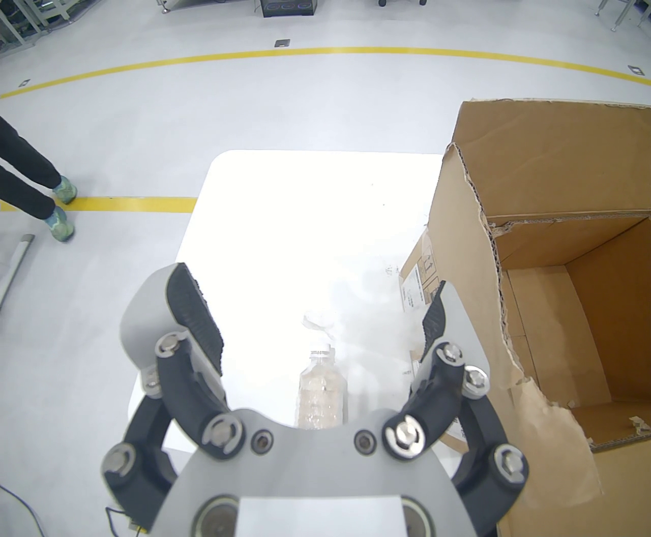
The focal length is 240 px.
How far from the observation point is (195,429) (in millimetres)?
68

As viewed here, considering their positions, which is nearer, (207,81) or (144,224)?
(144,224)

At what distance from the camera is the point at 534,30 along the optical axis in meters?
1.85

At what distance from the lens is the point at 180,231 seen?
121.0 cm

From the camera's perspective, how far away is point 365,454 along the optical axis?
6.5 centimetres

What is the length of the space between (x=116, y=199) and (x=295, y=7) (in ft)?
7.25

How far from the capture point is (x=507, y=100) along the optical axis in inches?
7.62

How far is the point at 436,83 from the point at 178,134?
1.73 metres

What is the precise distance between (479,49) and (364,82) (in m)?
1.04

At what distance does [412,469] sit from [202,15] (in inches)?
137.08

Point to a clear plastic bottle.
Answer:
[321,391]

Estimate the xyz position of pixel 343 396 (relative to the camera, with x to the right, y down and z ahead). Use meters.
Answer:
(0.039, 0.185, 0.354)

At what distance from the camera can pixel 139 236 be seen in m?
1.21

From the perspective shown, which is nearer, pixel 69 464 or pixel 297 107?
pixel 69 464

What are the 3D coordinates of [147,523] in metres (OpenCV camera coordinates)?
(-0.051, 0.077, 0.065)

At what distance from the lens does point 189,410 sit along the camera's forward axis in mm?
70

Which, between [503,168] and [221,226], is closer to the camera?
[503,168]

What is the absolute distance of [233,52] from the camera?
182.6 cm
